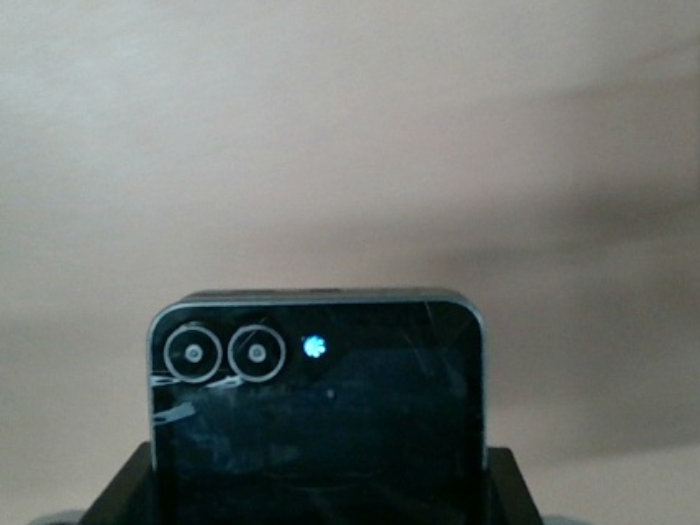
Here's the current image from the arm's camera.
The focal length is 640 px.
**Distance from camera: which is greater, pixel (389, 304) or pixel (97, 440)?**
Pixel (97, 440).

**Which is the closer of the two, pixel (136, 507) or pixel (499, 46)?**
Pixel (136, 507).

**I need to know if pixel (207, 519) is closer than 2.7in to the camera. Reply YES or NO.**
NO.

**In this photo, does pixel (387, 227) lie less than 11in from the point the shot was taken from? Reply YES or NO.**
NO.

**Depth reading at pixel (290, 368) in inches?**
5.5in.

**Could you work out the distance between pixel (97, 440) and pixel (290, 368) in inches?**
10.4in.

**Find the distance between pixel (499, 46) and pixel (387, 227). In inches, please.**
4.4in.

